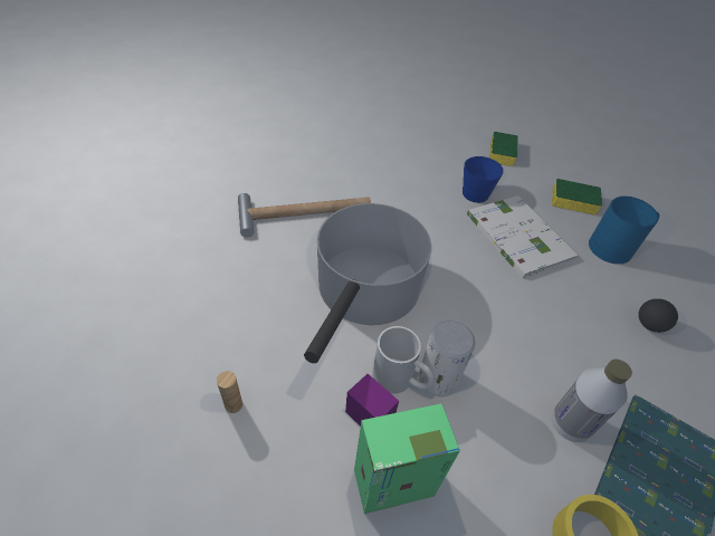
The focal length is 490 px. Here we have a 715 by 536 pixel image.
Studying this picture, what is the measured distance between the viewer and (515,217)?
41.80 inches

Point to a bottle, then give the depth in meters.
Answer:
(591,401), 0.664 meters

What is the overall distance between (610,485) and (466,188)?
642 millimetres

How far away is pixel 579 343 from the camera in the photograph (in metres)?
0.865

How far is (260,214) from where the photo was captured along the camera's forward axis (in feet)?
3.321

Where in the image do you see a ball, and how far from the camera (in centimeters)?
[658, 315], 85.2 centimeters

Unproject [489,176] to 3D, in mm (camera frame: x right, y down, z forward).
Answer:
(304, -209, 1114)

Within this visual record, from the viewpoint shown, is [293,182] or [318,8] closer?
[293,182]

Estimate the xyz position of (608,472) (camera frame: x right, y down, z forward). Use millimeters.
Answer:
(364, 298, 705)

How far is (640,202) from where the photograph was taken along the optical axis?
97.8 cm

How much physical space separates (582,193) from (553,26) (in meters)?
1.052

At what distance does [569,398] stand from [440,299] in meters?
0.286

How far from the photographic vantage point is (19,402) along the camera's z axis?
73.4 centimetres

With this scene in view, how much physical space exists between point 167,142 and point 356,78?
0.598m

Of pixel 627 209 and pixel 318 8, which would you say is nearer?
pixel 627 209

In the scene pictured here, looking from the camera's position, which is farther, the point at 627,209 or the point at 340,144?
the point at 340,144

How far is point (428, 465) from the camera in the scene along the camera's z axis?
1.852 ft

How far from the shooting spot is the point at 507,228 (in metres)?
1.036

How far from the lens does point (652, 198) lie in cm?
115.7

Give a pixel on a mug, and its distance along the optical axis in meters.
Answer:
(399, 350), 0.795 meters

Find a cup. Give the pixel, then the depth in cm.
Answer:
[482, 170], 111.7 cm
